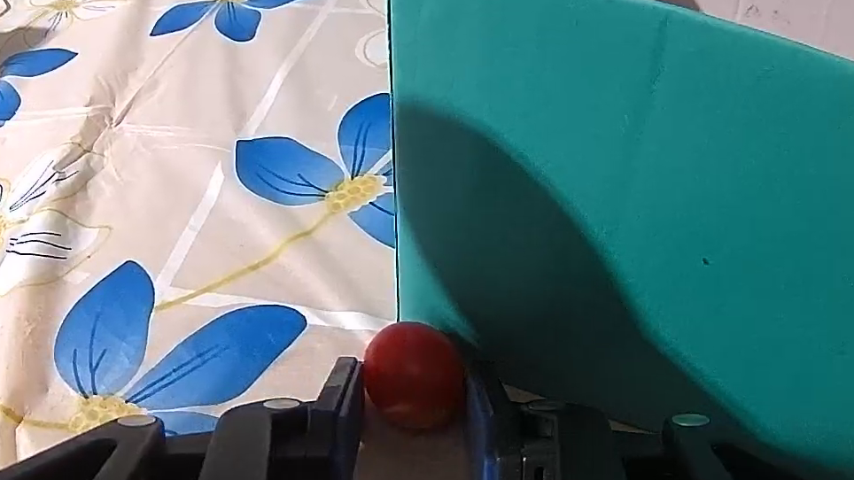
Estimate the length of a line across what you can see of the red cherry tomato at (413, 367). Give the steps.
True size ≈ 2.4 cm
Endpoints: (413, 322), (413, 429)
Apparent size = 429 - 322 = 107 px
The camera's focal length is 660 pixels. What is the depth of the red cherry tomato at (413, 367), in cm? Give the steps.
Depth = focal length · true size / apparent size = 660 · 2.4 / 107 = 14.8 cm
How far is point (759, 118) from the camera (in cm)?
9.8
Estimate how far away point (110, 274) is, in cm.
20.4
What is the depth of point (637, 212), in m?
0.12
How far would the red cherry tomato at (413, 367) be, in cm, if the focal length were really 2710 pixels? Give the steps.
Depth = focal length · true size / apparent size = 2710 · 2.4 / 107 = 60.8 cm
